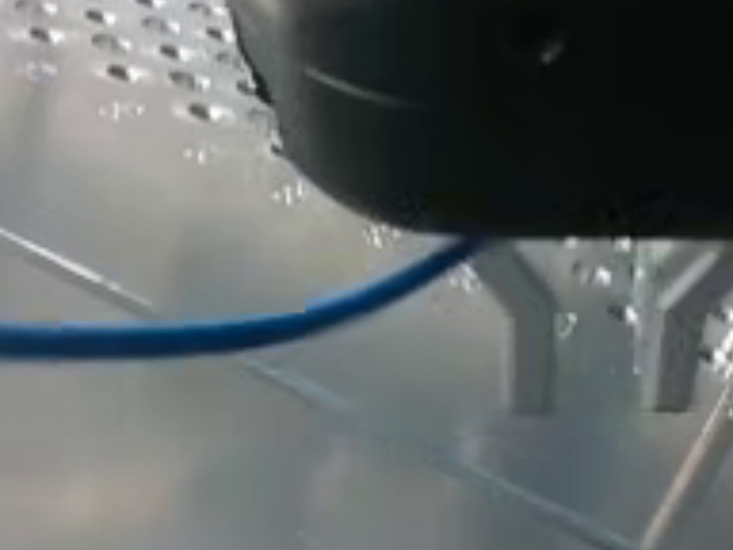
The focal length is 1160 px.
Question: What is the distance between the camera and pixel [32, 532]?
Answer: 15 cm

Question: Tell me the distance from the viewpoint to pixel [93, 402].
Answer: 17 cm

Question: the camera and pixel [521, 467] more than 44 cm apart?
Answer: No

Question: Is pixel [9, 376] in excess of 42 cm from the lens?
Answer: No

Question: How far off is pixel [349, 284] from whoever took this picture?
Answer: 22 cm

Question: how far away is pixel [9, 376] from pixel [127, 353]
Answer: 2 cm

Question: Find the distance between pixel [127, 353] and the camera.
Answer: 18 cm

